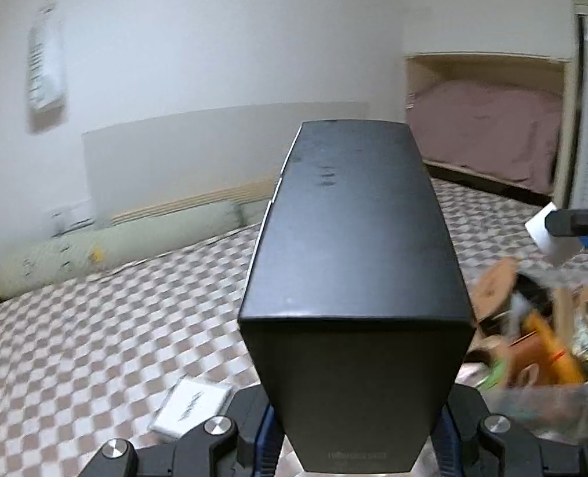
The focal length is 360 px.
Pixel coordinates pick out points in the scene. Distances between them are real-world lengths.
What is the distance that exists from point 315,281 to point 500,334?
14.83 inches

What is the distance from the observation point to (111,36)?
89.1cm

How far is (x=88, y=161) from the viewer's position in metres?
0.998

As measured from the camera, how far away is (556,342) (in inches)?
12.14

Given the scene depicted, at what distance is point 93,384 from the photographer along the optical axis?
564 millimetres

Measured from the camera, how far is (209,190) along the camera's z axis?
1262mm

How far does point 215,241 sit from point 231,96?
1.686ft

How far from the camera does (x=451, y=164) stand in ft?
4.761

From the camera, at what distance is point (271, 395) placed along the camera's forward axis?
0.075m

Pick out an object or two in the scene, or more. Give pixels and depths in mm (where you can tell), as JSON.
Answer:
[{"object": "green bolster", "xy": [120, 246], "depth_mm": 1013}, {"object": "white flat box", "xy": [191, 406], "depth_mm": 472}, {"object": "checkered bed", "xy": [97, 333], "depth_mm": 714}, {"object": "clear plastic container", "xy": [549, 333]}, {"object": "tall black box", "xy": [352, 275], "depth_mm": 64}]

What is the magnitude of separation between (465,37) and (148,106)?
4.079 feet

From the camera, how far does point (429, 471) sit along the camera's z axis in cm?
36.9

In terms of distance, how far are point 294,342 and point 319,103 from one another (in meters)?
1.438

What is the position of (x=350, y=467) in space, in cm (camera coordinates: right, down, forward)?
(1.7, 8.1, 10.6)

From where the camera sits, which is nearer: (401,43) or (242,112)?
(242,112)

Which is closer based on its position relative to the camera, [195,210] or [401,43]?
[195,210]

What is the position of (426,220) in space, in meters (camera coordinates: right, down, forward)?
(0.029, -0.004, 0.075)

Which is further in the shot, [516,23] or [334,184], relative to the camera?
[516,23]
